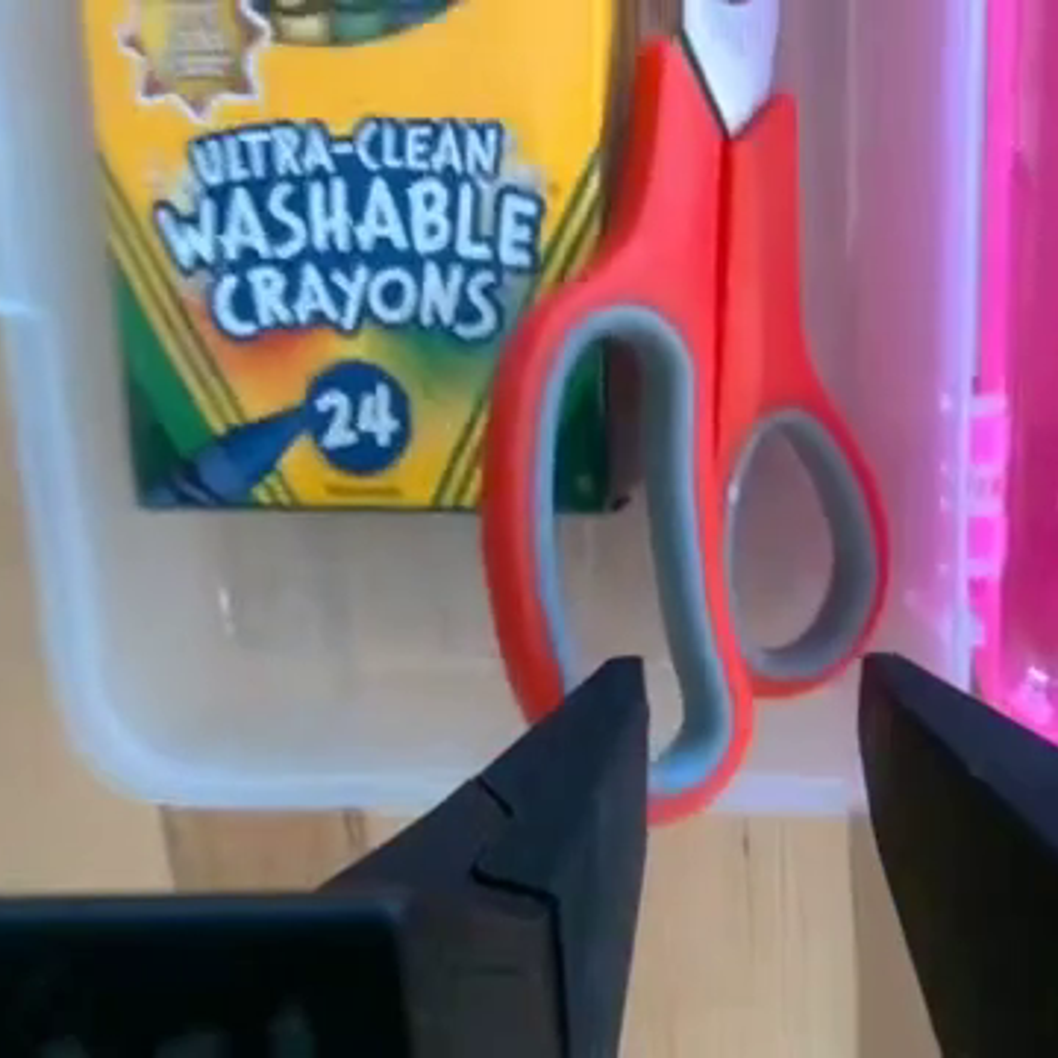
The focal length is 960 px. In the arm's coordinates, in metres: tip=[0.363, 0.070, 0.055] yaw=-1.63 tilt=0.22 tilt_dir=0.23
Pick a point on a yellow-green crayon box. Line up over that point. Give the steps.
Yellow-green crayon box: pixel (351, 236)
Going straight down, the gripper lands at: (758, 593)
Error right in the image: about -0.057 m
Error up in the image: about 0.055 m
Image right, in the arm's axes = (cos(yaw), sin(yaw)) = (cos(-1.63), sin(-1.63)) = (-0.059, -0.998)
Image up, in the arm's axes = (-sin(yaw), cos(yaw)) = (0.998, -0.059)
Move = error right * image right + error up * image up = -0.057 * (-0.059, -0.998) + 0.055 * (0.998, -0.059) = (0.058, 0.054) m
Target = tip + move = (0.363, 0.070) + (0.058, 0.054) = (0.421, 0.124) m
Length of the move = sqrt(0.058^2 + 0.054^2) = 0.079 m
Lined up to begin with (within 0.02 m)? 0.079 >= 0.02, so no
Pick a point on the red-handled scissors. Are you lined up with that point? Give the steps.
Red-handled scissors: pixel (689, 559)
Going straight down, the gripper lands at: (758, 593)
Error right in the image: about -0.011 m
Error up in the image: about 0.011 m
Image right, in the arm's axes = (cos(yaw), sin(yaw)) = (cos(-1.63), sin(-1.63)) = (-0.059, -0.998)
Image up, in the arm's axes = (-sin(yaw), cos(yaw)) = (0.998, -0.059)
Move = error right * image right + error up * image up = -0.011 * (-0.059, -0.998) + 0.011 * (0.998, -0.059) = (0.012, 0.010) m
Target = tip + move = (0.363, 0.070) + (0.012, 0.010) = (0.375, 0.080) m
Length of the move = sqrt(0.012^2 + 0.010^2) = 0.016 m
Lined up (within 0.02 m)? 0.016 < 0.02, so yes
